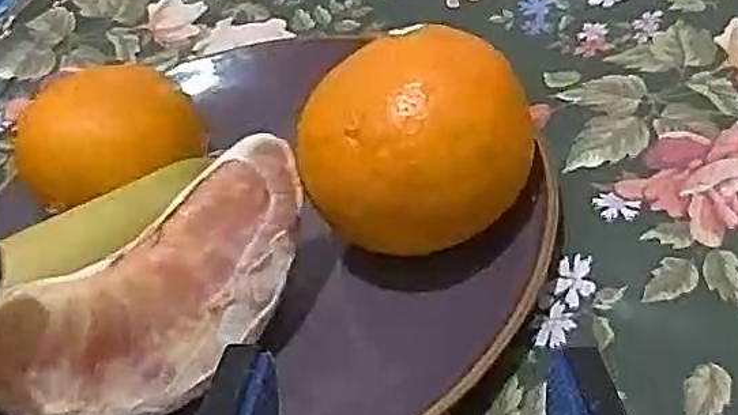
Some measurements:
Operator: Width of the orange located at (x=417, y=135) please. Report lengths in millimetres. No need to be exact.
Robot: Approximately 64 millimeters.
Operator: Range to the orange located at (x=417, y=135) in millimetres? No need to be exact.
Robot: Approximately 212 millimeters.
Operator: dist the orange located at (x=417, y=135) to the dark plate located at (x=379, y=344) in millimetres? No need to be exact.
Robot: Approximately 56 millimeters.
